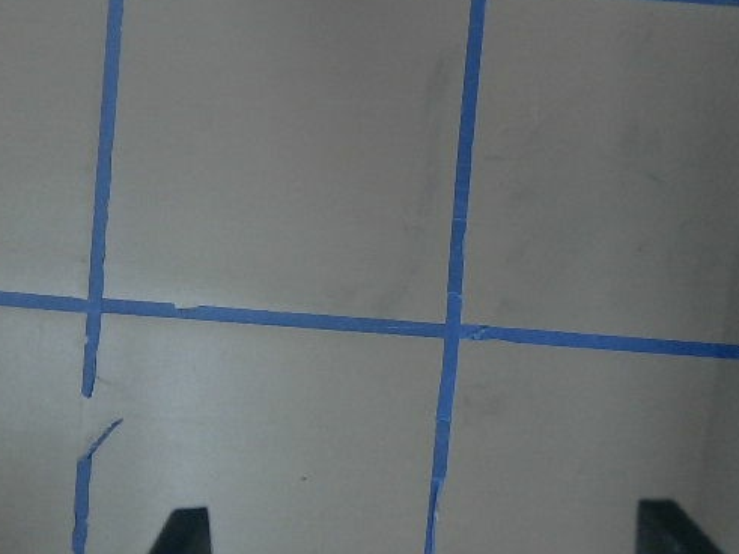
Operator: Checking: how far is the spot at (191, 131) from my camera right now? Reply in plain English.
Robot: 47.2 centimetres.
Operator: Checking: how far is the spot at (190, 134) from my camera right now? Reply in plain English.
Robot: 47.2 centimetres.
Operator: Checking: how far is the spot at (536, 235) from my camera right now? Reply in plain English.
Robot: 47.7 centimetres.
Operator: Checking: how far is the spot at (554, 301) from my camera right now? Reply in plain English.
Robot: 48.0 centimetres.
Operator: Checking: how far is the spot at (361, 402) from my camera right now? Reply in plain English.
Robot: 48.4 centimetres.
